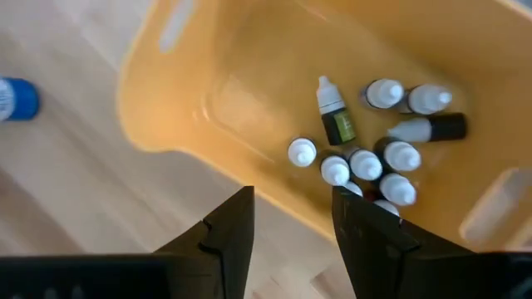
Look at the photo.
Query: If the items were listed from top to bottom as they appear in the image, would the white cap at x=397, y=190 come after the small white-capped bottle at x=383, y=94? Return JSON.
Result: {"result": "yes"}
Query: Would the small white-capped bottle at x=383, y=94 have a smaller row number than the white cap at x=397, y=190 in an image array where row 0 is the top? Return JSON.
Result: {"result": "yes"}
